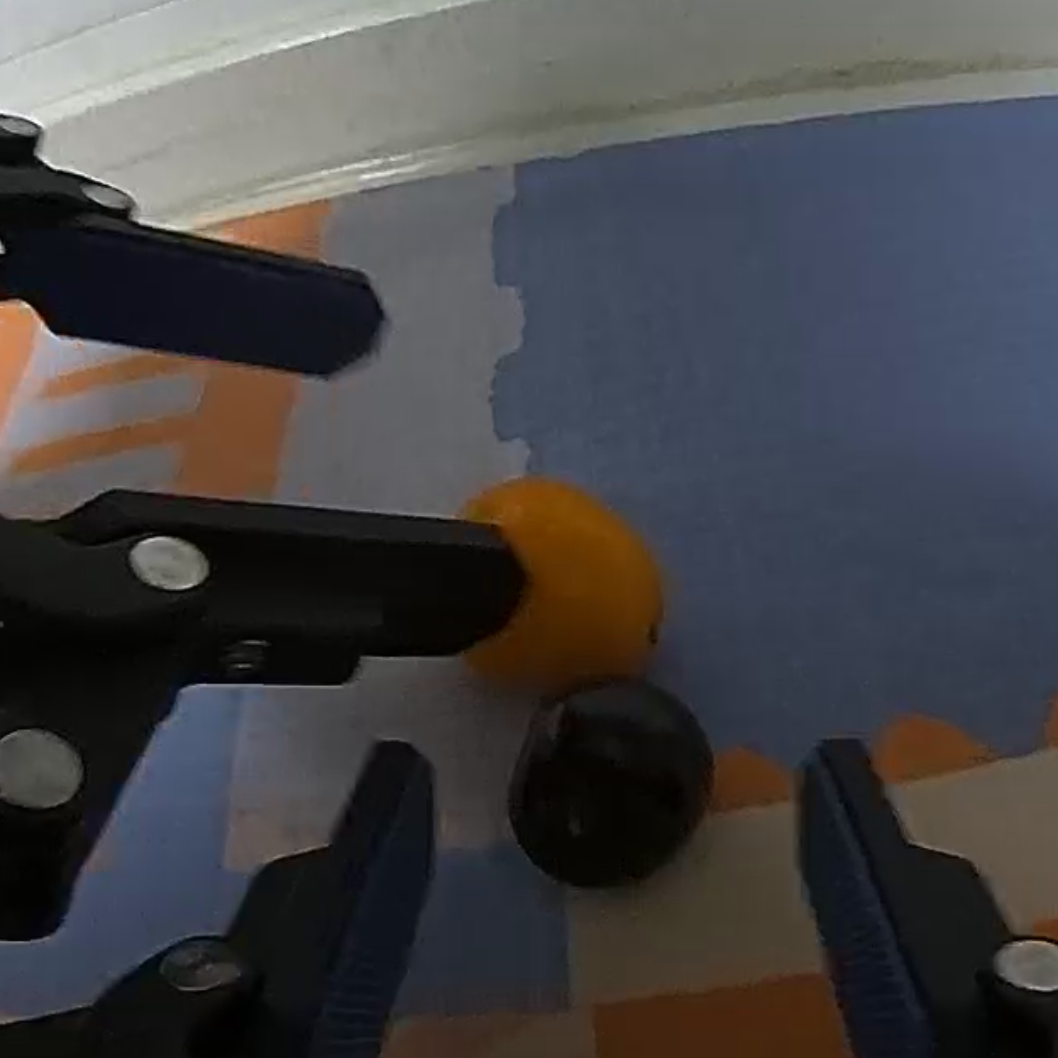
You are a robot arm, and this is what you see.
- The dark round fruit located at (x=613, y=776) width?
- roughly 2.4 centimeters
